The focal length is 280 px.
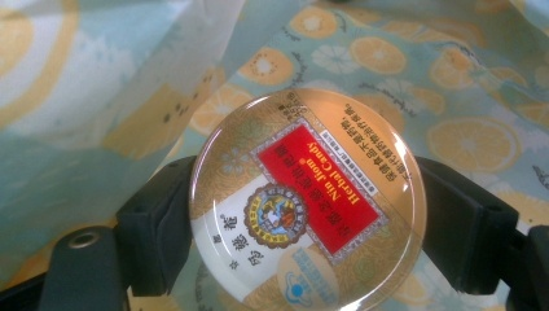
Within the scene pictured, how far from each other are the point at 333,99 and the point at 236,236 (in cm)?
4.5

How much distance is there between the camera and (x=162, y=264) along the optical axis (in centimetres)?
6.3

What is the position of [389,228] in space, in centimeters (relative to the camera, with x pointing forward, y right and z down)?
(7.0, 2.9, 1.8)

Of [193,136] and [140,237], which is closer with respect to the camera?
[140,237]

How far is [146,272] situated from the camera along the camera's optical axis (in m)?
0.06

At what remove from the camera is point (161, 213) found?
0.209 feet

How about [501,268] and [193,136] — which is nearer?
[501,268]

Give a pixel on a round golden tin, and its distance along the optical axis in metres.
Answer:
[304,200], 0.072 metres

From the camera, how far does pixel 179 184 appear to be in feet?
0.24

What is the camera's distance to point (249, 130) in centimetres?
7.7

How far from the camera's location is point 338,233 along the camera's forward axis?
6.9 cm

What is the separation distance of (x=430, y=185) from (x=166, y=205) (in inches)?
2.81

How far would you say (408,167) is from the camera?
0.07 metres

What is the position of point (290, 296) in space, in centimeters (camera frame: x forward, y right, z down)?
(6.5, 0.4, 3.2)

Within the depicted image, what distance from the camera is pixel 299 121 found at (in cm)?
7.8

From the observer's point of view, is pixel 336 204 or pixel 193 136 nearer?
pixel 336 204
